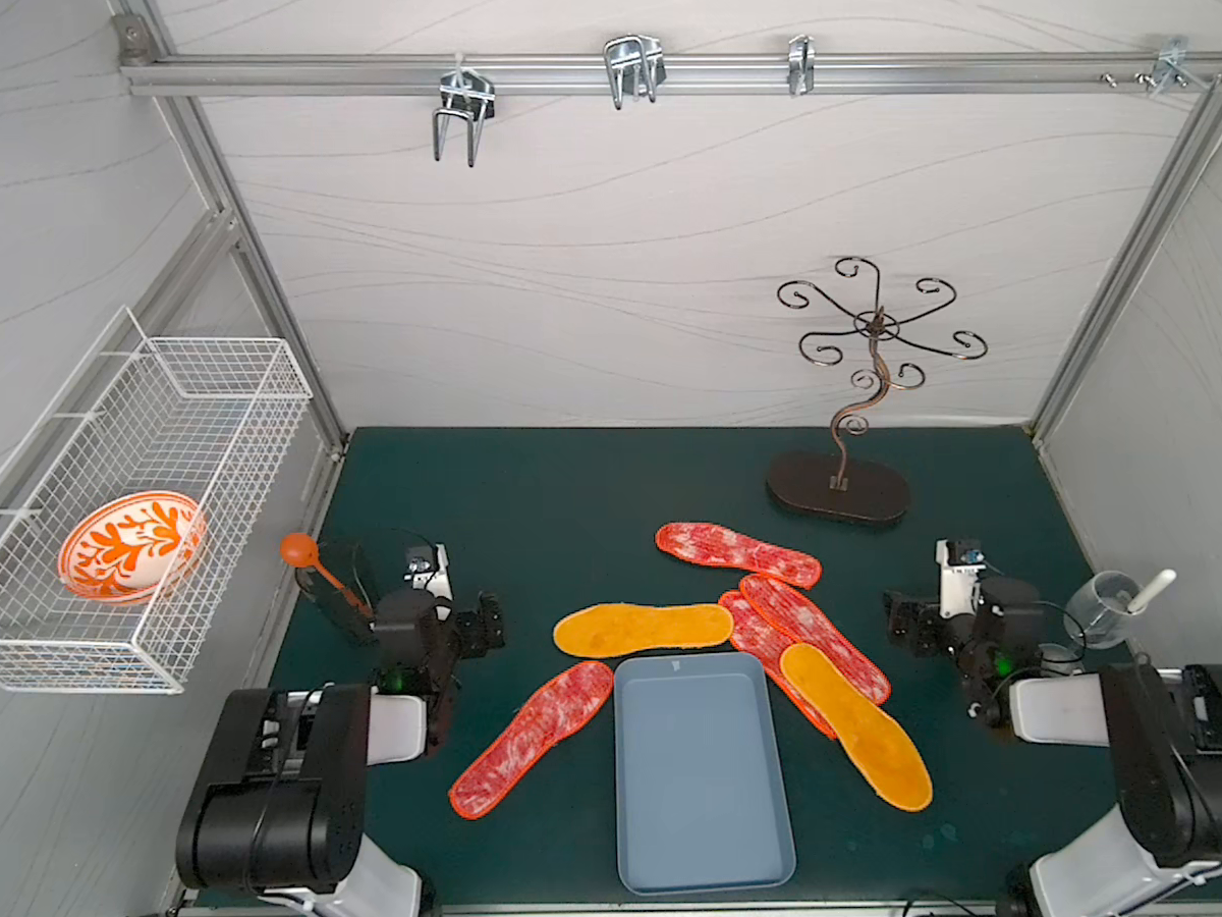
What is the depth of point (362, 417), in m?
1.250
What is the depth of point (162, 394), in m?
0.798
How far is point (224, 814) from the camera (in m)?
0.460
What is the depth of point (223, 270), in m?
0.971
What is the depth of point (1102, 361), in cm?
113.1
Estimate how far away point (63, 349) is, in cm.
70.4
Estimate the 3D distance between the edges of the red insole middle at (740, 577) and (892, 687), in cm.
24.3
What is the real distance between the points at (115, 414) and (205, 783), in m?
0.443
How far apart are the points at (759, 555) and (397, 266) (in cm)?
64.9
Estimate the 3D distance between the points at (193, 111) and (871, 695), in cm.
106.3
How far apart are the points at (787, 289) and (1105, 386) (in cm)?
56.1
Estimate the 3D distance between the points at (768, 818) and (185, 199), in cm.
100.4
